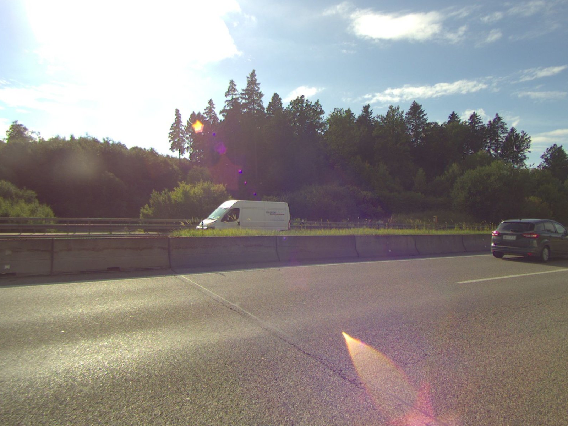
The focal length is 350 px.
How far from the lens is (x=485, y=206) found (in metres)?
59.1

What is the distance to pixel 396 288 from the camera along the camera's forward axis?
24.5 feet

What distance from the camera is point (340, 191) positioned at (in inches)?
2427

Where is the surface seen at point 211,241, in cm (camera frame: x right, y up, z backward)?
(-218, -82, -1034)

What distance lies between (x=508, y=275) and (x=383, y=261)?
3634 millimetres

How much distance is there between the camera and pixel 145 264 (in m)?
9.12

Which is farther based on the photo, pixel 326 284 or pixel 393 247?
pixel 393 247

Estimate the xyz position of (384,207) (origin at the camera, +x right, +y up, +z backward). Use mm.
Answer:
(17532, 887, -61687)

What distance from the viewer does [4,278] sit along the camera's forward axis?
735 cm

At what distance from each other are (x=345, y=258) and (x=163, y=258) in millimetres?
6300

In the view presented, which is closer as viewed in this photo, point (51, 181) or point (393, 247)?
point (393, 247)

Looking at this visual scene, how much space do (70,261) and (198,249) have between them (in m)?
3.23

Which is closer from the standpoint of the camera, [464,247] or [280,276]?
[280,276]

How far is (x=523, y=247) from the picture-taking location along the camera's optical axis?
12676 mm

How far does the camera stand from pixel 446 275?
9.48m

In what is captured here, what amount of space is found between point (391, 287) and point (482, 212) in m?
61.3

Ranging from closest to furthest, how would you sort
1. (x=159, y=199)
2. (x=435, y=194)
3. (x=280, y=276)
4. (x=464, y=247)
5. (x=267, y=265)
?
(x=280, y=276) < (x=267, y=265) < (x=464, y=247) < (x=159, y=199) < (x=435, y=194)

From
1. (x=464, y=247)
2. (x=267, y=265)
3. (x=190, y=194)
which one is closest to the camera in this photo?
(x=267, y=265)

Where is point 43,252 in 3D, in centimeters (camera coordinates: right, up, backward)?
(-566, -90, -802)

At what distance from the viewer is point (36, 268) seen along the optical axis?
25.6 feet

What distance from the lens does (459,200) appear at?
200ft

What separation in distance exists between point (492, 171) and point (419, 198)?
40.3 ft

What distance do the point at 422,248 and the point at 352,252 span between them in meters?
4.12
